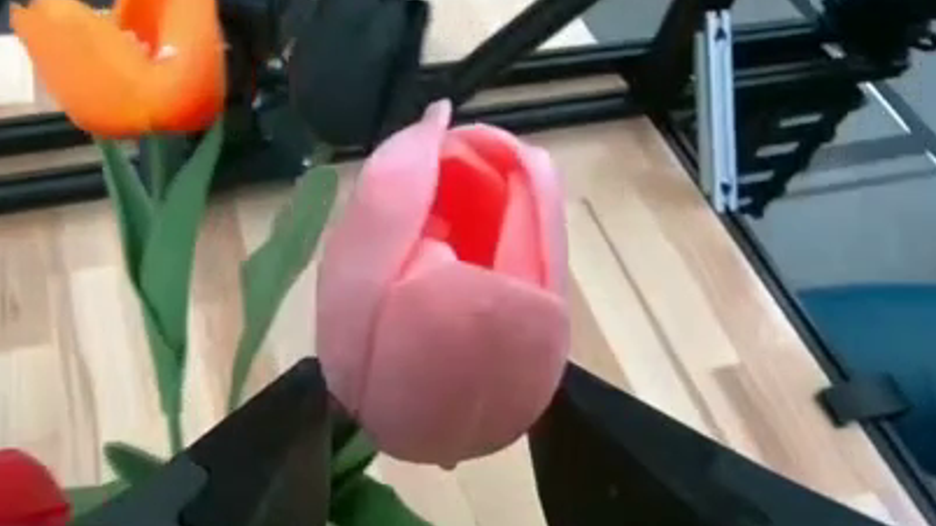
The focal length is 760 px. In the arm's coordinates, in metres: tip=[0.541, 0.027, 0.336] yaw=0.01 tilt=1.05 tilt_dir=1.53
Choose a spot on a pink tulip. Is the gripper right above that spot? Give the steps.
Pink tulip: at (445, 287)
Where the gripper would land: (437, 389)
Offset right in the image ≈ -0.003 m
Offset up in the image ≈ -0.004 m
Image right, in the arm's axes = (cos(yaw), sin(yaw)) = (cos(0.01), sin(0.01)) = (1.000, 0.010)
Image up, in the arm's axes = (-sin(yaw), cos(yaw)) = (-0.010, 1.000)
Move = offset right × image right + offset up × image up = -0.003 × (1.000, 0.010) + (-0.004) × (-0.010, 1.000) = (-0.003, -0.004) m
Goal = tip + move = (0.541, 0.027) + (-0.003, -0.004) = (0.538, 0.023) m
Distance to move = √((-0.003)² + (-0.004)²) = 0.005 m
Lined up (within 0.02 m)? 0.005 < 0.02, so yes
